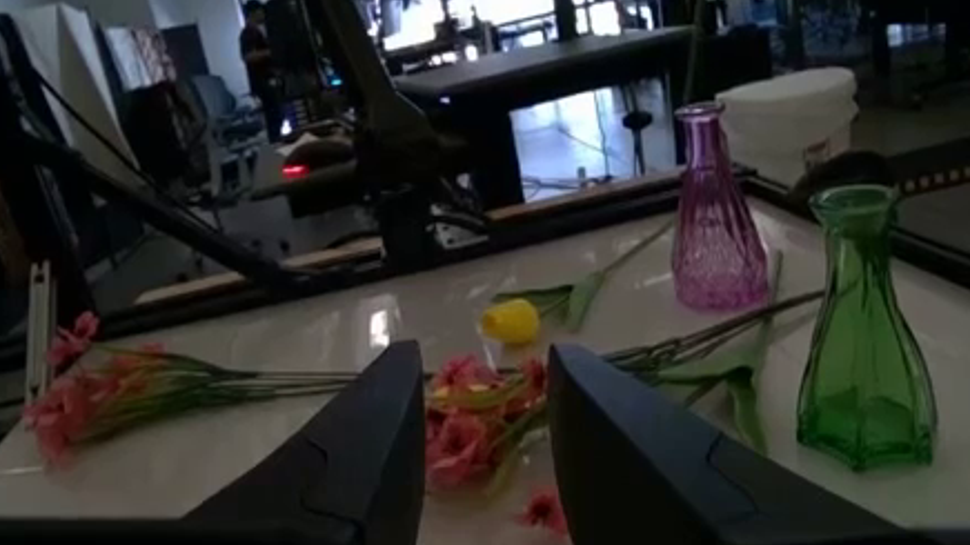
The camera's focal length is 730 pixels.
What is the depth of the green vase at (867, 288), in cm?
34.8
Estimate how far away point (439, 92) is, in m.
1.128
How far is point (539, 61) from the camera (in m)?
1.230
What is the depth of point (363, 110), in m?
0.715
